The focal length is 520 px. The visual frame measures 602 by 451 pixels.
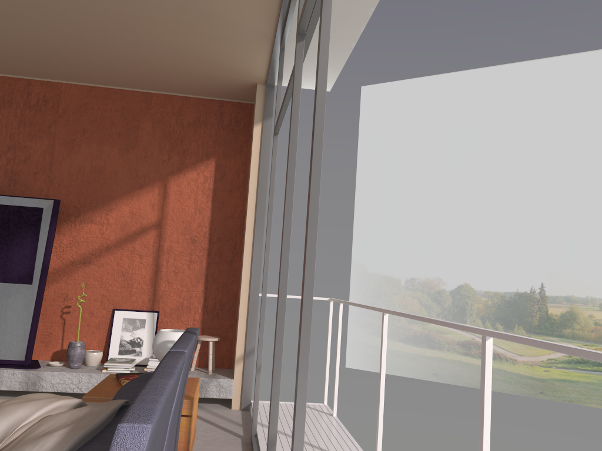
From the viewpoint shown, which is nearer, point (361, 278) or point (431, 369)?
point (431, 369)

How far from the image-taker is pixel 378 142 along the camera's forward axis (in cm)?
2323

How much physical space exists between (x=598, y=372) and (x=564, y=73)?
35.7 ft

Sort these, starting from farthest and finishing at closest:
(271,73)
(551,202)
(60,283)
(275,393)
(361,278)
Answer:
1. (361,278)
2. (551,202)
3. (60,283)
4. (271,73)
5. (275,393)

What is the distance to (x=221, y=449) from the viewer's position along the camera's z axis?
3.71 metres

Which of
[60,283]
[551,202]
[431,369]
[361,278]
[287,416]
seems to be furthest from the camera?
[361,278]

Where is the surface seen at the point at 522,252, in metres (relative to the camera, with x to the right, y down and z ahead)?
(8.30, 1.00, 19.50)

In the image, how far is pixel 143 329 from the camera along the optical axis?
5320 millimetres

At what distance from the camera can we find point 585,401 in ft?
58.5

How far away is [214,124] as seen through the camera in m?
5.68

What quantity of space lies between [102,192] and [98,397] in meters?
3.20

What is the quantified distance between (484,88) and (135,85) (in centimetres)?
1850

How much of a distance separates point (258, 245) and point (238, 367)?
1.16 meters

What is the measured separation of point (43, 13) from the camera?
4.05 metres

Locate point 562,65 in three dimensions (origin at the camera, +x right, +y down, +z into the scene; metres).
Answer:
(9.85, -6.02, 19.60)

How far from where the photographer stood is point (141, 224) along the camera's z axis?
547 cm

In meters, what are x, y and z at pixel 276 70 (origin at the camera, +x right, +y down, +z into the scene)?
(-0.22, -1.42, 4.77)

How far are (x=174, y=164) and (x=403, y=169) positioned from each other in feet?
58.7

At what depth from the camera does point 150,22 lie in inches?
161

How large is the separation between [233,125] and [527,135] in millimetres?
17225

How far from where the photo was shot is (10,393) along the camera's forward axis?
4882 millimetres

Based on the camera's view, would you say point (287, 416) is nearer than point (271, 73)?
Yes

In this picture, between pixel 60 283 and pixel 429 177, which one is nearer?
pixel 60 283
